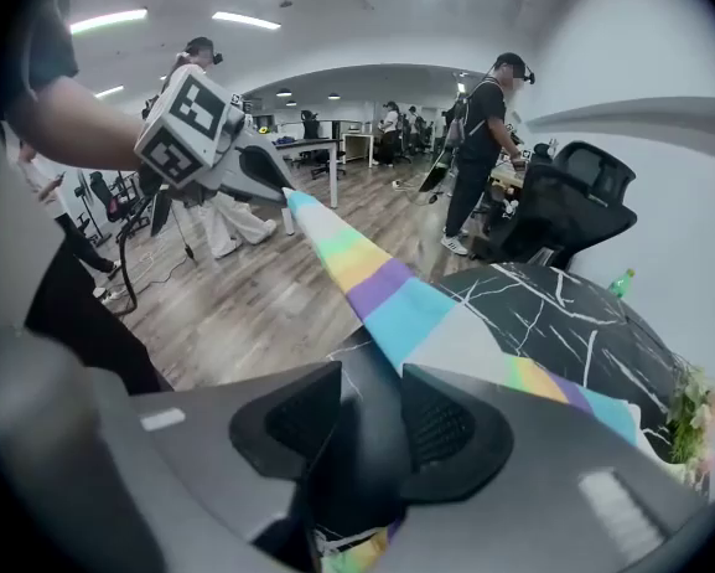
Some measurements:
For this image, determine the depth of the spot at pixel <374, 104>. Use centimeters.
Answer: approx. 320.2 cm
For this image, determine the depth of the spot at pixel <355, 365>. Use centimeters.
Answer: approx. 15.3 cm
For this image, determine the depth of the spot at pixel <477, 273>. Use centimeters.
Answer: approx. 23.1 cm
